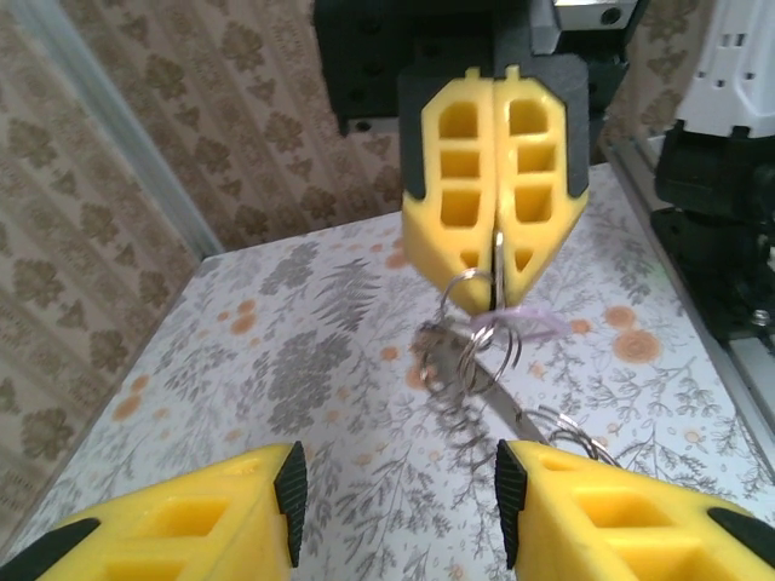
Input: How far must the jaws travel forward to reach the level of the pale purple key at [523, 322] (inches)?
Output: 1.8 in
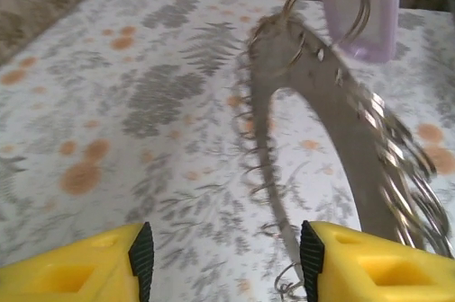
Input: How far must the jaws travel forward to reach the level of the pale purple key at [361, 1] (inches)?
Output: 1.0 in
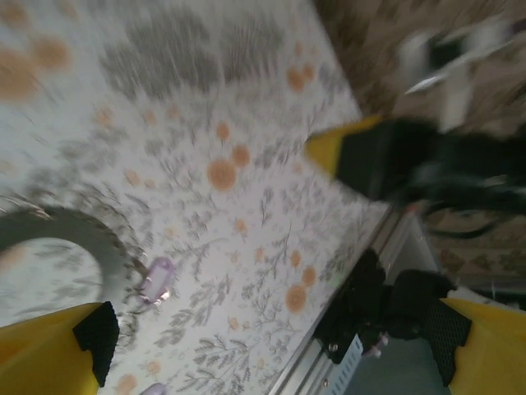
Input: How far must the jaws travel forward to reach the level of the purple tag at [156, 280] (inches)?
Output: 7.3 in
